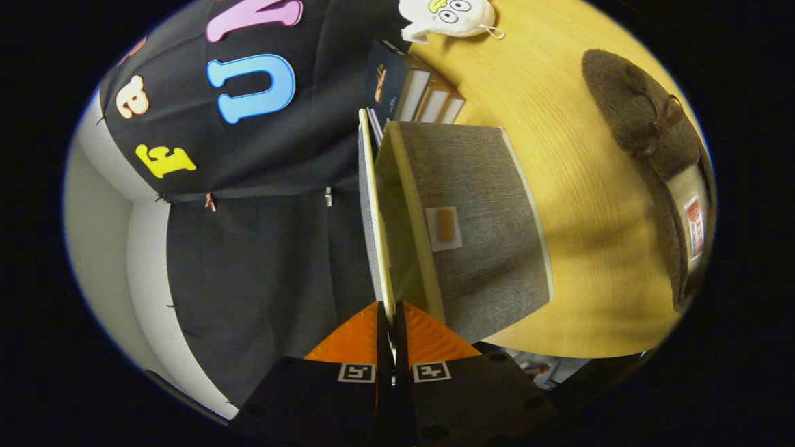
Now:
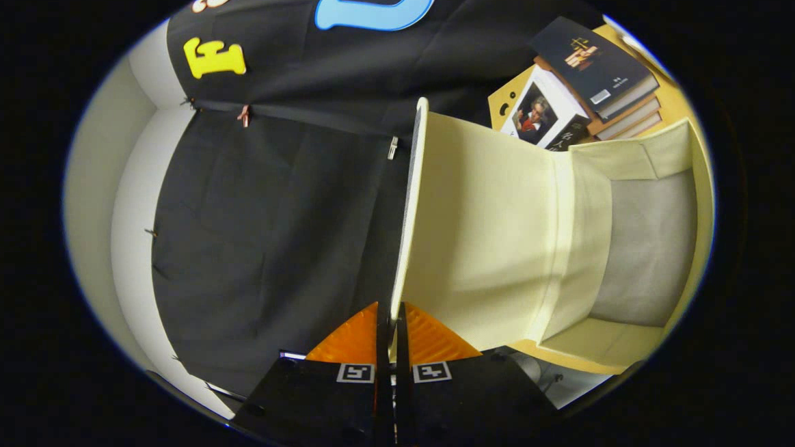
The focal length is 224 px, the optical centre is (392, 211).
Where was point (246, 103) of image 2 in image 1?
[207, 192]
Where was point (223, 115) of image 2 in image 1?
[193, 204]
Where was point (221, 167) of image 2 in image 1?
[207, 244]
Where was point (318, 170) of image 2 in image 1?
[278, 230]
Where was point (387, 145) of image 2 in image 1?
[323, 195]
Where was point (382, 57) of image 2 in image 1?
[284, 132]
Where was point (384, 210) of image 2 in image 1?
[338, 247]
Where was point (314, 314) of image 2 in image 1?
[315, 342]
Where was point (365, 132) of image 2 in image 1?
[303, 191]
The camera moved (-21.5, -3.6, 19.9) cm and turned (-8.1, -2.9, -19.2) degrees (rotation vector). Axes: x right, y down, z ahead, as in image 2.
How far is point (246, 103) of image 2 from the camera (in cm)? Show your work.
Match in image 1: (207, 192)
Lens distortion: too large to triangulate
Depth ≈ 81.9 cm
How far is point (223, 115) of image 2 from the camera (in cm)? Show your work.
Match in image 1: (193, 204)
Lens distortion: too large to triangulate
Depth ≈ 83.8 cm
